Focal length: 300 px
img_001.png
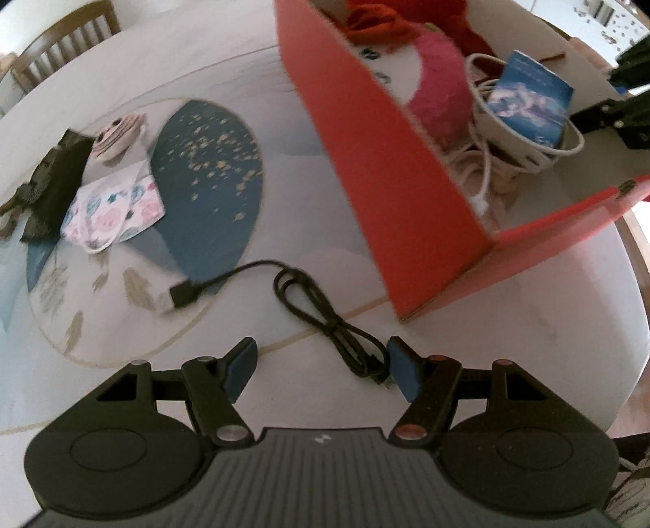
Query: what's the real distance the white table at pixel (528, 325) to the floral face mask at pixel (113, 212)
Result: 30.0cm
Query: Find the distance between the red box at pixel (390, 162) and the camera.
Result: 10.5cm
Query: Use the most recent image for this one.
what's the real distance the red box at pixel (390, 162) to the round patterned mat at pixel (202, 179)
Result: 14.4cm
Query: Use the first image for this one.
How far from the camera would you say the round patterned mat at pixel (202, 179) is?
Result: 19.6cm
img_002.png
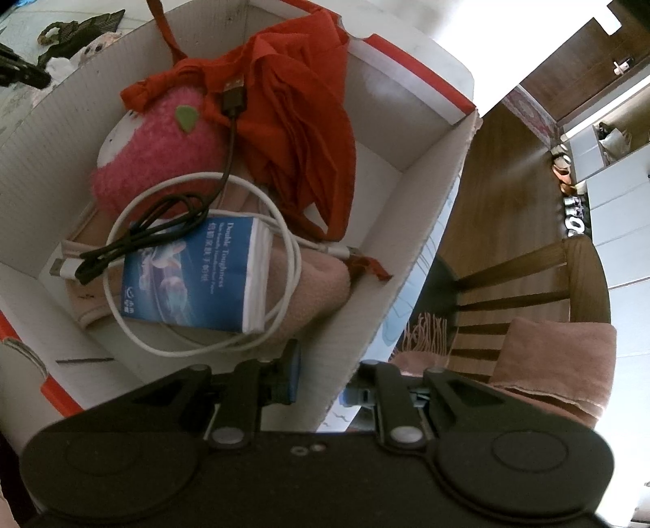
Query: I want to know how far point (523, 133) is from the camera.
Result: 163.5cm
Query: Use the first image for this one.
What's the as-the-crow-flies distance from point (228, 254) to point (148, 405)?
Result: 12.3cm
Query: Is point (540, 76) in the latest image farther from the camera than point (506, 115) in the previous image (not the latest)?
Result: yes
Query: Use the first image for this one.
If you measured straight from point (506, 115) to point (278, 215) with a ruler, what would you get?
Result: 15.5cm
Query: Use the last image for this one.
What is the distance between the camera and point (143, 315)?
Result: 12.1cm
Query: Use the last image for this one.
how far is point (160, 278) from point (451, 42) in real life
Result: 121.3cm
